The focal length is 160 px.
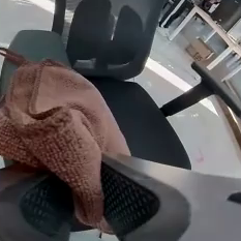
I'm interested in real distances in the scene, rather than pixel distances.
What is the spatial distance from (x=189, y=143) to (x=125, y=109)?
1.176m

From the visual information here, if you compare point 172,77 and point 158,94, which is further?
point 172,77

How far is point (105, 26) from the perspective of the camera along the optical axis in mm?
481

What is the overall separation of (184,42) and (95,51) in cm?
310.8

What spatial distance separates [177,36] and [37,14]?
2.781m

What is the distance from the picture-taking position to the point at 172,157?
0.589 m

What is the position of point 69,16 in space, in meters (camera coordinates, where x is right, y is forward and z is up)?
(-0.147, 0.387, 0.317)

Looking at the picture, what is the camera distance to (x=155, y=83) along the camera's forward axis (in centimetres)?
167.3

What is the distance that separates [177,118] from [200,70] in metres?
1.121

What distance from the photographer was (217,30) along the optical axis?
6.058ft

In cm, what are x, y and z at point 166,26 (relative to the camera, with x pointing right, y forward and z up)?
(88.6, 241.2, 157.4)

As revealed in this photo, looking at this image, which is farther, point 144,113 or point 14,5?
point 14,5

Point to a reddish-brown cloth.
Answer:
[48,128]

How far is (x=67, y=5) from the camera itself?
365mm

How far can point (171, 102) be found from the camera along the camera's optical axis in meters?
0.663

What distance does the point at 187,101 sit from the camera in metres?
0.609

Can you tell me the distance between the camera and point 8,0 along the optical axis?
3.265 ft

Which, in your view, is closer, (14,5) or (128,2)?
(128,2)
